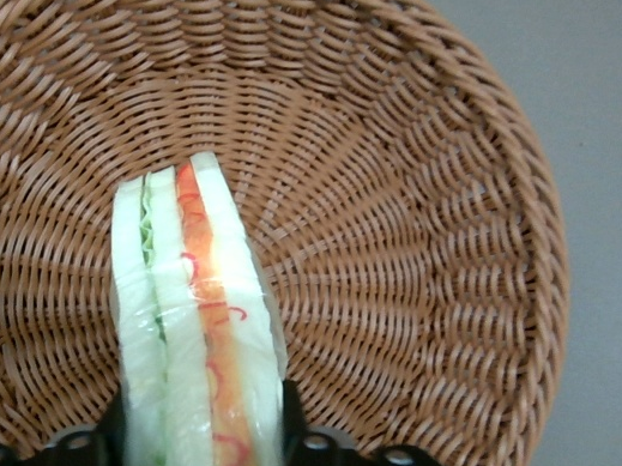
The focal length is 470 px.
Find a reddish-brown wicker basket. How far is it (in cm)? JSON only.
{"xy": [399, 201], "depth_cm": 22.9}
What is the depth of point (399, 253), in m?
0.231
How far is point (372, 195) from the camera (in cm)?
23.0
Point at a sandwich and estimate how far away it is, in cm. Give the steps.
Pixel: (195, 346)
Edges: (120, 349), (283, 341)
Size in pixels = sqrt((283 - 120)^2 + (349 - 341)^2) = 163 px
Real size ≈ 5.1 cm
Distance from the camera = focal length * real size / size in pixels = 470 * 5.1 / 163 = 14.7 cm
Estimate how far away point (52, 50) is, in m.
0.195
